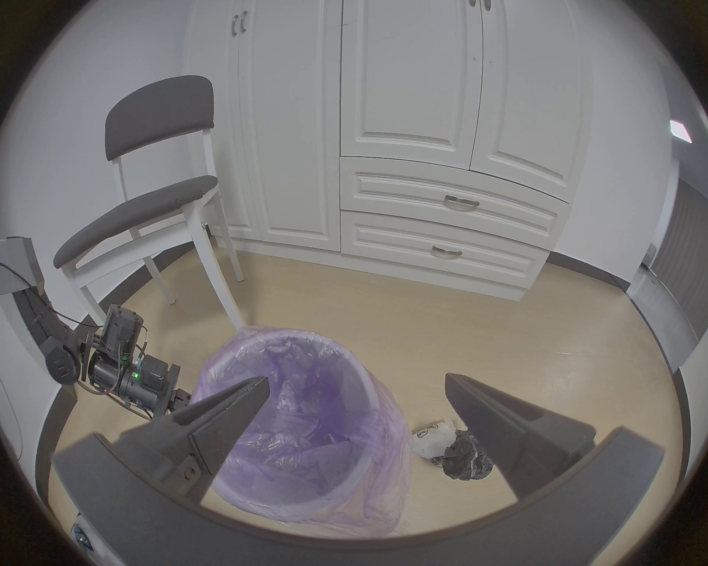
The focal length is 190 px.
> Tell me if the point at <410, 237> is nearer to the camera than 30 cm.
no
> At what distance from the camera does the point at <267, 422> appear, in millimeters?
around 257 mm
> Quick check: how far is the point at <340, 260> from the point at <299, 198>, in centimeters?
around 30.3 cm
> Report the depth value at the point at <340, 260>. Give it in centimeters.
around 81.0 cm
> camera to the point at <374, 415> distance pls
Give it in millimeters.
around 179 mm
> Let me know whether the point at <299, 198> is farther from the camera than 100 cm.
no
